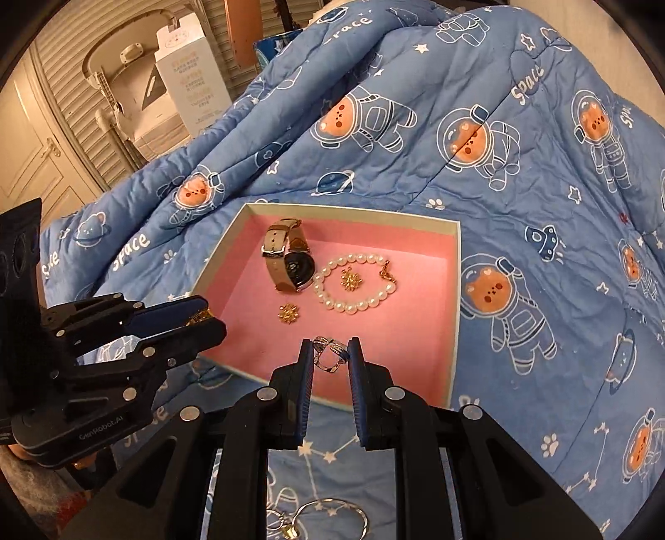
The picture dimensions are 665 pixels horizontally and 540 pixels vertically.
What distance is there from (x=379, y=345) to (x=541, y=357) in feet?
0.47

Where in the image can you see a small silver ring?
(328, 353)

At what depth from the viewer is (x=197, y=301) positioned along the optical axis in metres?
0.15

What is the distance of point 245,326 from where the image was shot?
0.21 meters

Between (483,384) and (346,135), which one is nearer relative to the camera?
(483,384)

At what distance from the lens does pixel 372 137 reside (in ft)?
0.79

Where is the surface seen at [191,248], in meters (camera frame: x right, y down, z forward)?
(-0.167, -0.038, 0.270)

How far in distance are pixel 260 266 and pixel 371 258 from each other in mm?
110

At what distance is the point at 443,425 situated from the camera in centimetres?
6.6

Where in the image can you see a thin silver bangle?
(332, 515)

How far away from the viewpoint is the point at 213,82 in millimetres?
356

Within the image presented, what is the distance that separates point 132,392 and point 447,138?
1.050 feet

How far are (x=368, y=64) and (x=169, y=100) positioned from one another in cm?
110.7

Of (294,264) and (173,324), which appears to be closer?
(173,324)

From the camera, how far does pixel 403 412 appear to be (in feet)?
0.23

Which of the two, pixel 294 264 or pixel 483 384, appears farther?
pixel 294 264

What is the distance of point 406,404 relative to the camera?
0.235 feet

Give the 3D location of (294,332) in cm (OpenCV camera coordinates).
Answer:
(-3.1, 4.3, 20.6)

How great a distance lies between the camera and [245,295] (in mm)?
233
